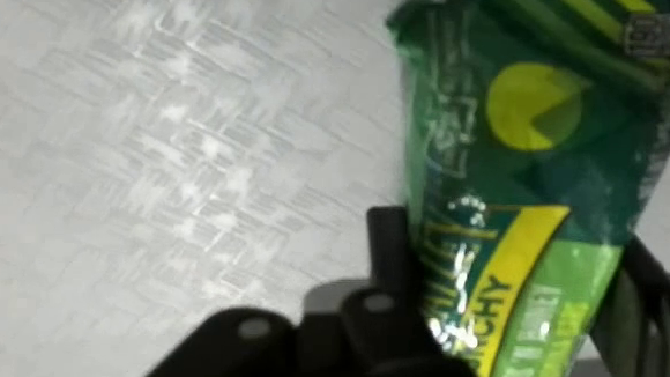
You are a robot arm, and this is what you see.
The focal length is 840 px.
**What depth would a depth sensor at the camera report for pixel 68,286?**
22.5 cm

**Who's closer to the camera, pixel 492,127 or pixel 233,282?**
pixel 492,127

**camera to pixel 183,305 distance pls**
22.9 cm

